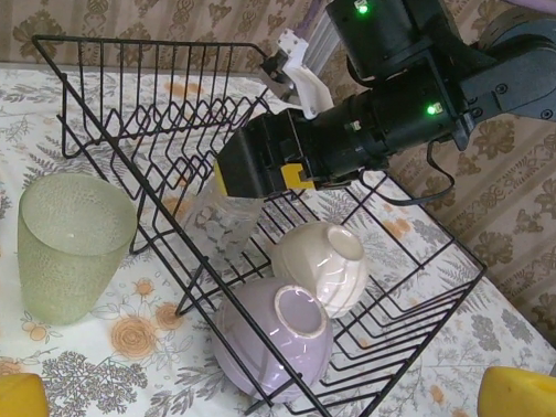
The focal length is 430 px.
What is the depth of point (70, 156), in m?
0.486
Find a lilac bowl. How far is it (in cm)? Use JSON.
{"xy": [293, 319], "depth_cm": 36.2}
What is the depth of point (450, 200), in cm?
81.0
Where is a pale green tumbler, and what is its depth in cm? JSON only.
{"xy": [77, 222], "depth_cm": 31.1}
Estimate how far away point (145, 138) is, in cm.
57.0
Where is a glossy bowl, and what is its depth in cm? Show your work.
Pixel: (320, 255)
Opposite edges: (287, 234), (363, 291)
Apparent size = √((363 - 287)² + (291 - 234)²) = 95 px
Real size ≈ 10.3 cm
Distance = focal length × real size / apparent size = 430 × 10.3 / 95 = 46.6 cm
